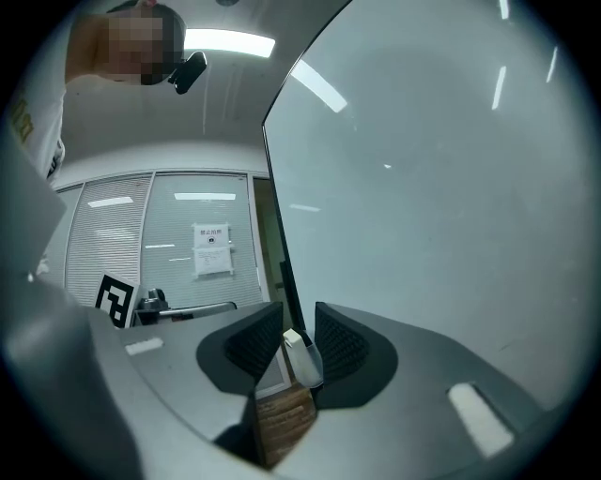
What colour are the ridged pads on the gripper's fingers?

Black

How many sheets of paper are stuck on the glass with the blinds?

There are two sheets of paper, one above the other.

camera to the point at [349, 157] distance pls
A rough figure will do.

0.19 m

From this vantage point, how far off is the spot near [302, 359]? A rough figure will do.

0.21 m

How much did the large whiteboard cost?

The photo can't tell us what the whiteboard cost.

